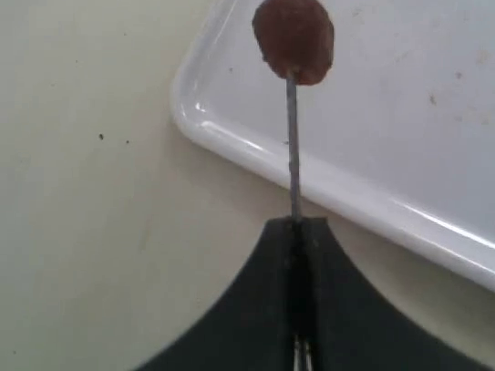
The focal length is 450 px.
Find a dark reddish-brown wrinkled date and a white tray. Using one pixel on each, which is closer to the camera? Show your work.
Dark reddish-brown wrinkled date: at (293, 25), depth ≈ 10.8 cm
White tray: at (442, 122), depth ≈ 19.8 cm
Depths: 10.8 < 19.8
Answer: dark reddish-brown wrinkled date
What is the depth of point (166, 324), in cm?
21.7
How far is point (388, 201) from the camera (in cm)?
19.4
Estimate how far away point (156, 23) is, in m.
0.277
